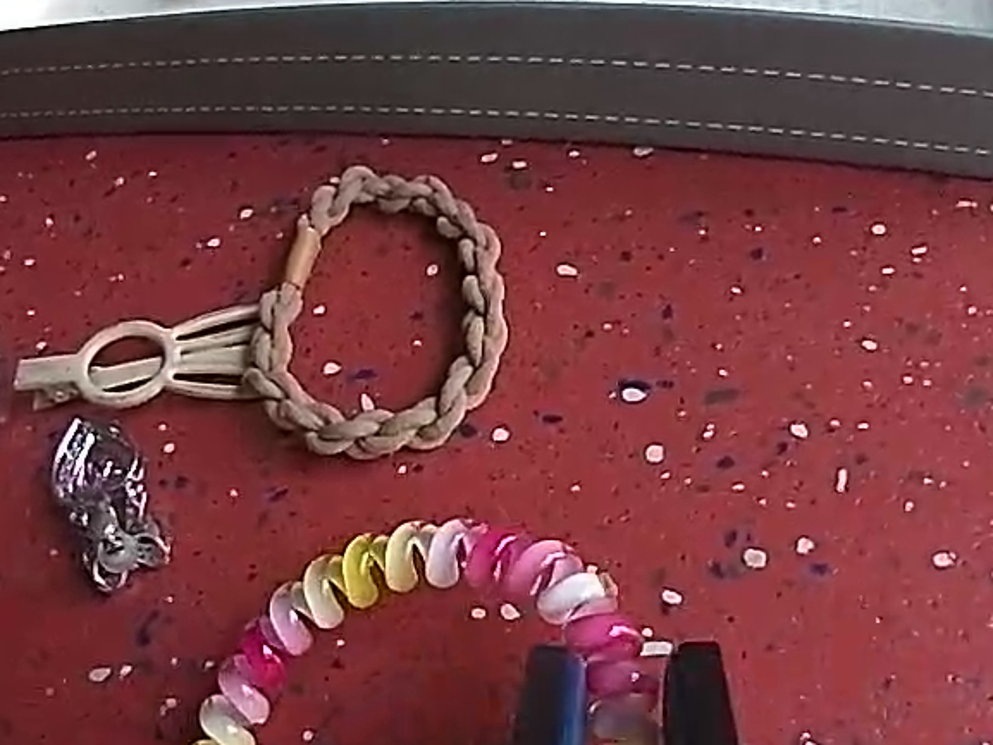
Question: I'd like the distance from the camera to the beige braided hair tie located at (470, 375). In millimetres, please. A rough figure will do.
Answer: I'd say 171 millimetres.

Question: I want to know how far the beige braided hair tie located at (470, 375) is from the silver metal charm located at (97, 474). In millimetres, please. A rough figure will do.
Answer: Roughly 68 millimetres in a straight line.

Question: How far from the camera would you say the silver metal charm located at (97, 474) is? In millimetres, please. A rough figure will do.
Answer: About 167 millimetres.

